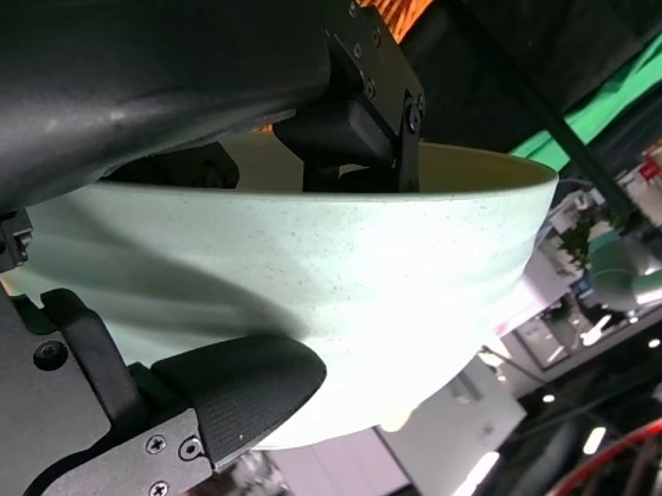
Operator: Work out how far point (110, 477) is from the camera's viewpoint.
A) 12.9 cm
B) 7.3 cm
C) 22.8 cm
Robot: B)
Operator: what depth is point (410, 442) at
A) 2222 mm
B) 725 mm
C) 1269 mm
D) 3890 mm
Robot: C)
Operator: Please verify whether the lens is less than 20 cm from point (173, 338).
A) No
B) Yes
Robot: B)
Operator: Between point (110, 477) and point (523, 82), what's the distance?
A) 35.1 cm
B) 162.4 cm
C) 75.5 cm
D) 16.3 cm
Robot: C)
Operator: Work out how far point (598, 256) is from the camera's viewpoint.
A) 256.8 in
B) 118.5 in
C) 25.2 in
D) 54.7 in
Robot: D)
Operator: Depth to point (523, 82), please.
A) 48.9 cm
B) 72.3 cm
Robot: B)
